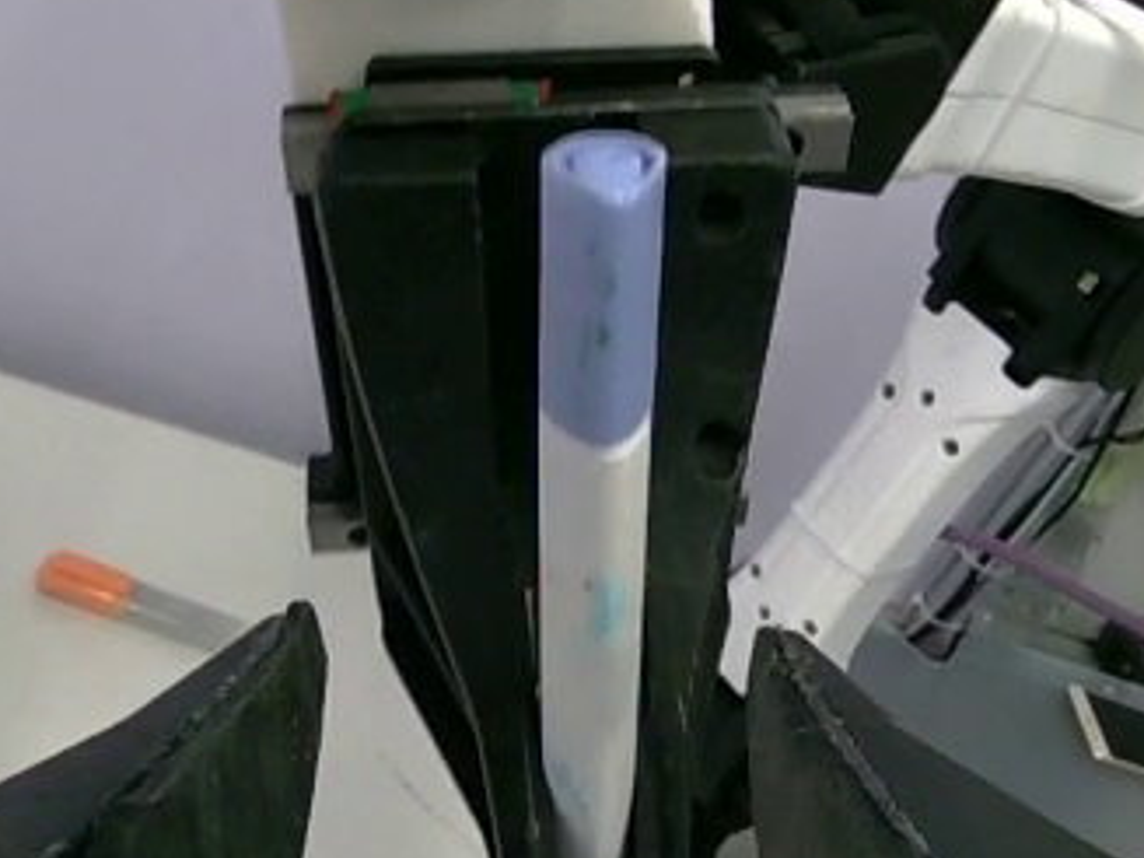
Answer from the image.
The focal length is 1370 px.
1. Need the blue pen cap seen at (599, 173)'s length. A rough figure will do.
32 mm
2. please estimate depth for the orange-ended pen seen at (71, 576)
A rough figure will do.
682 mm
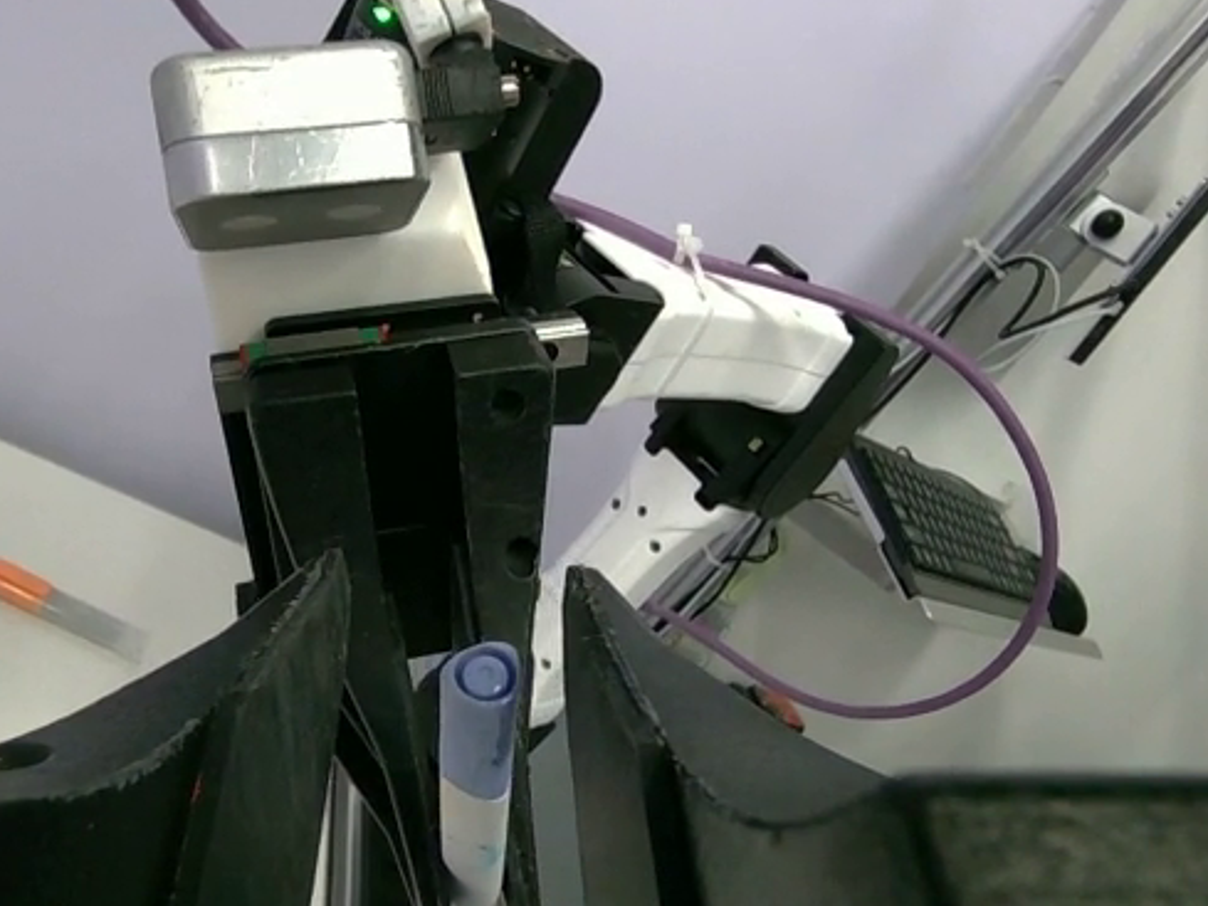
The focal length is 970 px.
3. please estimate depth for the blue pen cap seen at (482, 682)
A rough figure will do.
143 mm
